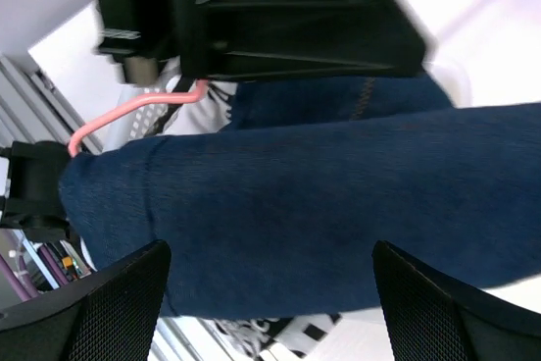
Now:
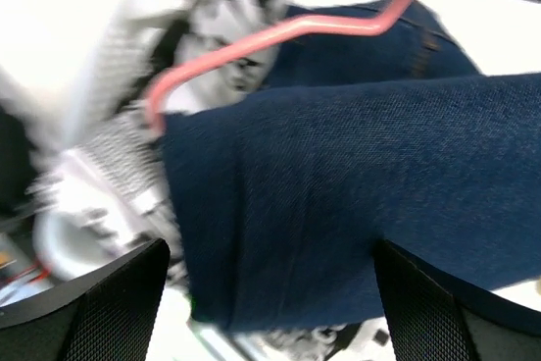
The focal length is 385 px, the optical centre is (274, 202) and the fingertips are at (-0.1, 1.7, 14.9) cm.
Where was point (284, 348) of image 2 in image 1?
[228, 333]
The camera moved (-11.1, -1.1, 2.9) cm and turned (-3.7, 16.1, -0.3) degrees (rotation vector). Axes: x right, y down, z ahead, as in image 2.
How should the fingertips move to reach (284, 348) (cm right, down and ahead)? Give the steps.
Match in image 1: (228, 333)
Lens distortion: small
Without the rotation = (228, 333) rotated by (3.7, -16.1, 0.3) degrees = (113, 314)
Parallax in x = 113 - 284 = -171 px
Pixels from centre = 113 - 274 = -161 px
Depth = (focal length · move right - pixels from centre · move ahead) / parallax = (385 · (-11.1) - (-161) · 2.9) / (-171) = (-4273.5 - (-466.9)) / (-171) = -3806.6 / (-171) = 22.3 cm
Right of the camera = (x - centre x) · depth / focal length = (284 - 274) · 22.3 / 385 = 0.6 cm
Down from the camera = (y - centre y) · depth / focal length = (348 - 202) · 22.3 / 385 = 8.5 cm
Offset = (right, down, depth) - fingertips = (0.6, 8.5, 22.3) - (-0.1, 1.7, 14.9) = (0.7, 6.8, 7.4) cm
Would the fingertips close on that exact spot? no
